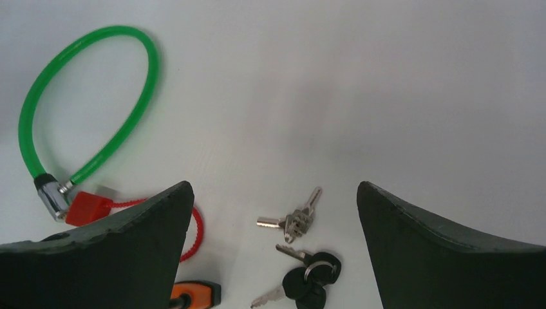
Should the TCP slide left or right to align with the black-headed key at pixel (324,273)?
a: left b: right
b

